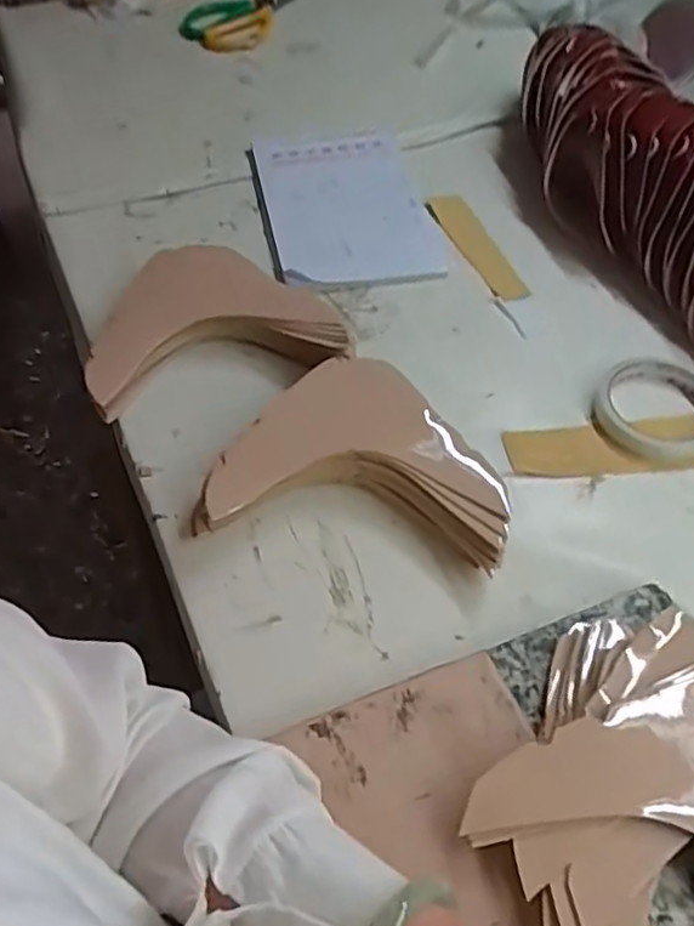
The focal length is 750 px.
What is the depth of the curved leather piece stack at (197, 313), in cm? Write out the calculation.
Opposite edges: (85, 384), (340, 314)
Real size ≈ 20.9 cm
Apparent size = sqrt((340 - 85)^2 + (384 - 314)^2) = 264 px
Distance = focal length * real size / apparent size = 750 * 20.9 / 264 = 59.4 cm
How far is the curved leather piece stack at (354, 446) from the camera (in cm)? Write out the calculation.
Opposite edges: (205, 478), (511, 519)
Real size ≈ 21.5 cm
Apparent size = sqrt((511 - 205)^2 + (519 - 478)^2) = 309 px
Distance = focal length * real size / apparent size = 750 * 21.5 / 309 = 52.2 cm
